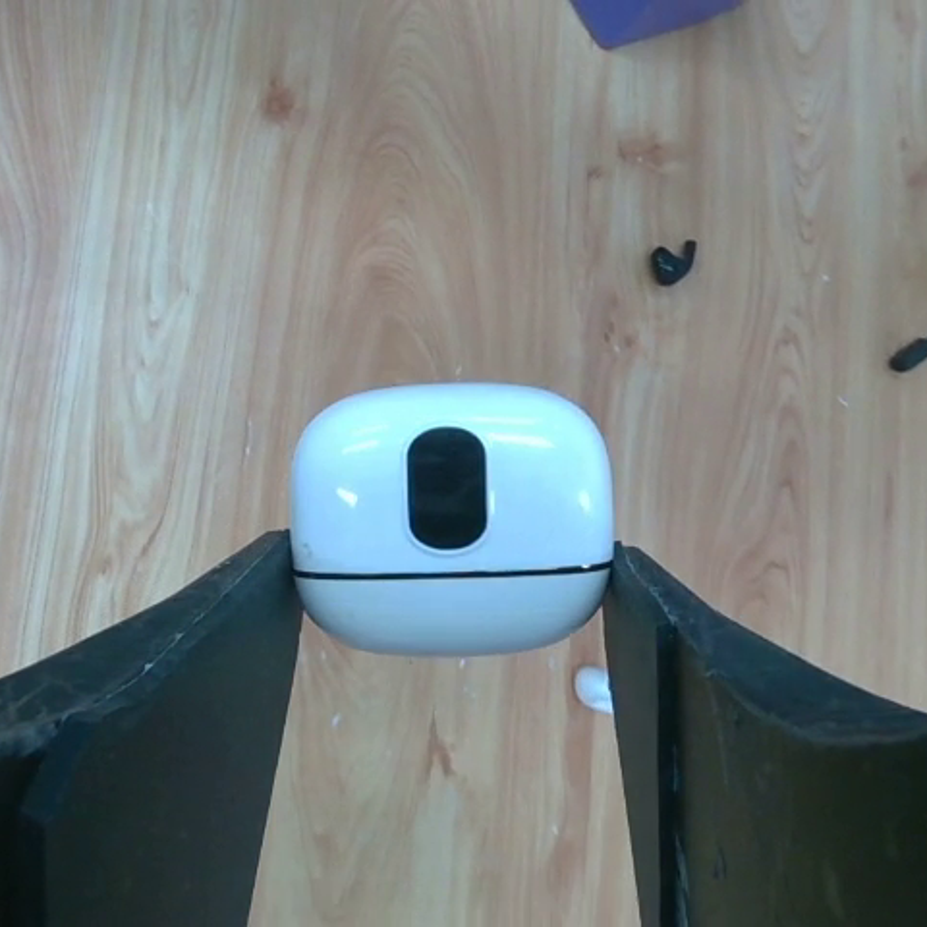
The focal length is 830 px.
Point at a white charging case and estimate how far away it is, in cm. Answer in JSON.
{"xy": [449, 532], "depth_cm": 12.6}
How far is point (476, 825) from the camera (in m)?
0.331
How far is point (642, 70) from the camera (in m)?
0.392
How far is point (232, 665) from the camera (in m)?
0.106
